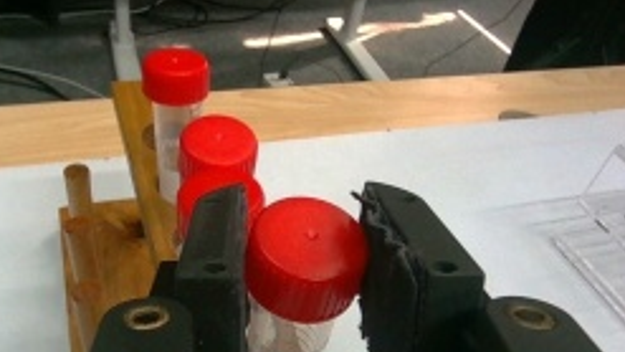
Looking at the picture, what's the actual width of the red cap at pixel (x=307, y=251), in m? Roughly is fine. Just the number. 0.02
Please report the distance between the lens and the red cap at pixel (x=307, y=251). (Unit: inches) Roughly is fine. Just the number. 3
